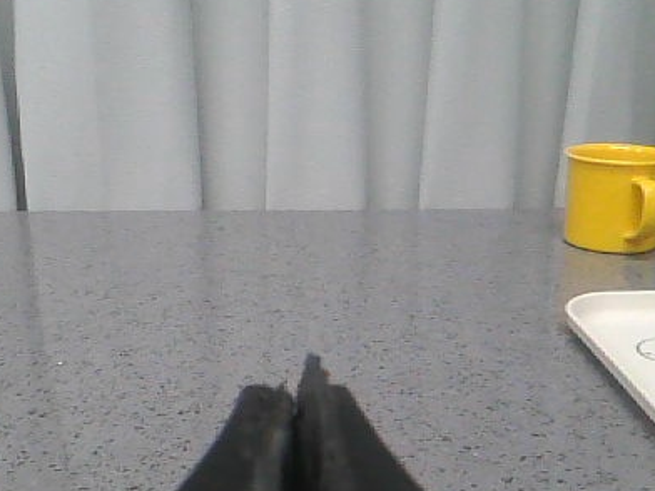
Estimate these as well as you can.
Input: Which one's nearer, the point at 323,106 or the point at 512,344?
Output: the point at 512,344
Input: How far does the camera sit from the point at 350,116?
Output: roughly 705mm
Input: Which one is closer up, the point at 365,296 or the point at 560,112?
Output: the point at 365,296
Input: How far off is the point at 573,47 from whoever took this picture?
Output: roughly 702mm
